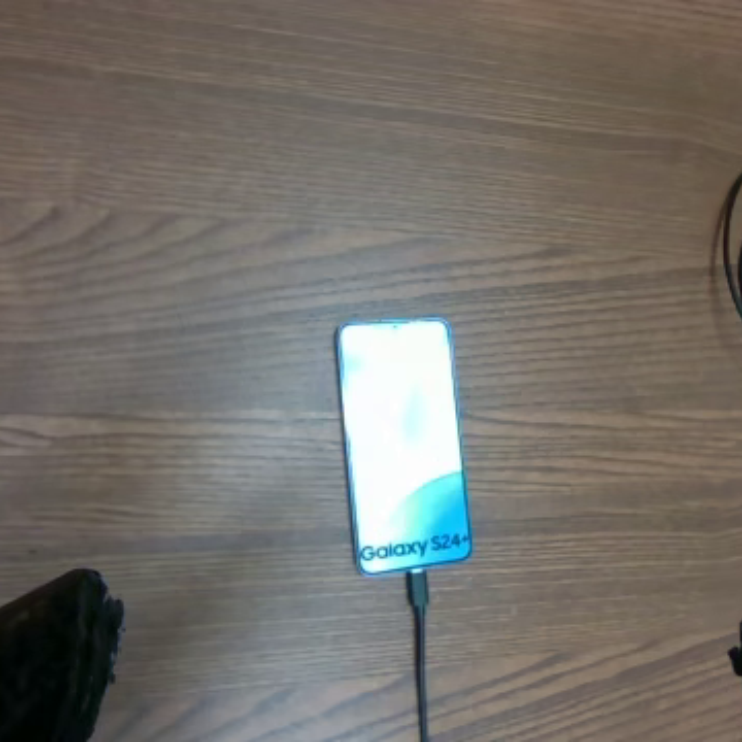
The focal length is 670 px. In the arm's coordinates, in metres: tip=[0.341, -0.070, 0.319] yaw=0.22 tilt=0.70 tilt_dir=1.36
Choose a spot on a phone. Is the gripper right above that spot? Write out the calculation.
Phone: at (394, 351)
Where the gripper would land: (255, 511)
Gap right in the picture ≈ 0.081 m
Gap up in the picture ≈ 0.101 m
Picture right, in the arm's axes = (cos(yaw), sin(yaw)) = (cos(0.22), sin(0.22)) = (0.976, 0.218)
Picture up, in the arm's axes = (-sin(yaw), cos(yaw)) = (-0.218, 0.976)
Move = gap right × picture right + gap up × picture up = 0.081 × (0.976, 0.218) + 0.101 × (-0.218, 0.976) = (0.057, 0.116) m
New position = tip + move = (0.341, -0.070) + (0.057, 0.116) = (0.398, 0.046) m
Distance to move = √(0.057² + 0.116²) = 0.129 m
Lined up (within 0.02 m)? 0.129 ≥ 0.02, so no
